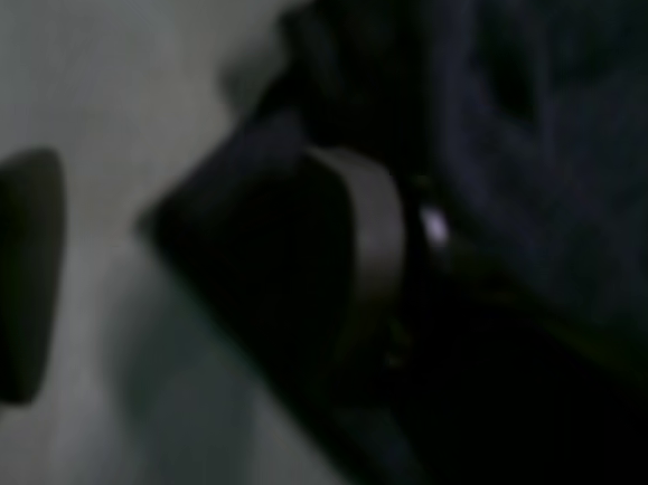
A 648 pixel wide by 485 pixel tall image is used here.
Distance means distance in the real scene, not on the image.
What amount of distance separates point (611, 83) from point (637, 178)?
0.076 feet

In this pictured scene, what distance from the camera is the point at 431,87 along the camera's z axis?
4.96 inches

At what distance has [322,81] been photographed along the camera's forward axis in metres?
0.128

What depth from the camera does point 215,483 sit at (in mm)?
123

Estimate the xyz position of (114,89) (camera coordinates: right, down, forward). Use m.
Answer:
(-0.044, -0.033, 0.122)

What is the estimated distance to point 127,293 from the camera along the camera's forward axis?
0.393 ft

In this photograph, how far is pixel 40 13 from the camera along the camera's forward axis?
0.388 ft

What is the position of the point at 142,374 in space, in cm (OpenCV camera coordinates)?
(-3.7, 2.7, 12.0)

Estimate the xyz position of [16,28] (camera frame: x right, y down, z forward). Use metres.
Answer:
(-0.064, -0.045, 0.116)

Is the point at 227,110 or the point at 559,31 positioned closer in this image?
the point at 227,110

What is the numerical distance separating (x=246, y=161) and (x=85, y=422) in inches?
2.48

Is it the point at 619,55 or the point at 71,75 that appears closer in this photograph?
the point at 71,75

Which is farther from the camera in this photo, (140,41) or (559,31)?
(559,31)

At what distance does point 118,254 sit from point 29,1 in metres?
0.057

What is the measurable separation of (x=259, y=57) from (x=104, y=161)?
0.135 feet

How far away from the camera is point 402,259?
0.285ft

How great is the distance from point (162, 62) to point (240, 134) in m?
0.023

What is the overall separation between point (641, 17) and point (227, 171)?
0.359ft

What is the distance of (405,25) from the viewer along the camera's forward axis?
0.415 ft

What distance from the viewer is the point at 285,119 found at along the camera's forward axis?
13.0 centimetres

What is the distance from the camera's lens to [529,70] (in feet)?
0.487
